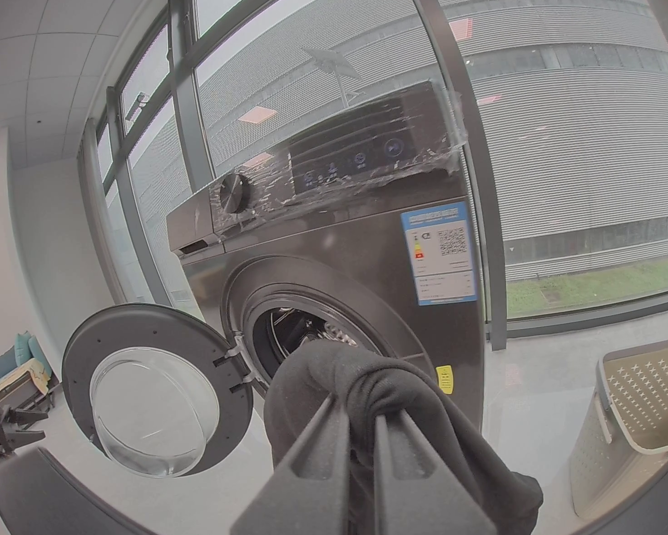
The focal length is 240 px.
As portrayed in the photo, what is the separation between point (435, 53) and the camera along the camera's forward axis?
65.4cm

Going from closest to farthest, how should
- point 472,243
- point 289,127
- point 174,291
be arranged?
point 472,243, point 289,127, point 174,291

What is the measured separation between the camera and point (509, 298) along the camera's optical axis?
0.88 metres

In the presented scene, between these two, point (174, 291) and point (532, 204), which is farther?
point (174, 291)

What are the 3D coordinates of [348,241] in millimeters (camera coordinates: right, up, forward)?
(17, 30, 274)

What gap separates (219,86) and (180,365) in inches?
63.04

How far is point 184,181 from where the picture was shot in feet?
4.98

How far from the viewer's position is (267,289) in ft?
1.28

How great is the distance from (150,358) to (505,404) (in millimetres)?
1000

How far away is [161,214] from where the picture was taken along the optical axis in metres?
1.86

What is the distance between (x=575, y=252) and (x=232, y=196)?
1.19 metres

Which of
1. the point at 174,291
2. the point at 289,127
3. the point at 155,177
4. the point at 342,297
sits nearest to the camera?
the point at 342,297

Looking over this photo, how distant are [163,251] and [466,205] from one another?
2.60 m

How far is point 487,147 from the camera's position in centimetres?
63.5

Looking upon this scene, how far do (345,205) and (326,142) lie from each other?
7.4cm

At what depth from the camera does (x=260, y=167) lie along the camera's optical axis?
300 mm

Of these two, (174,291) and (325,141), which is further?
(174,291)

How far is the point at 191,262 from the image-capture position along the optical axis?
0.47 meters

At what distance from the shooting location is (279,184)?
28.7 centimetres

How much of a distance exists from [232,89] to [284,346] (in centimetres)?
147.5

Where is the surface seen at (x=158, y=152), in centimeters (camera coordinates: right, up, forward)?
(-152.1, 95.8, 164.2)

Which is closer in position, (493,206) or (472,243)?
(472,243)

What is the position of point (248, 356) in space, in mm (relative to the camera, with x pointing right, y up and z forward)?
(-197, -202, 511)
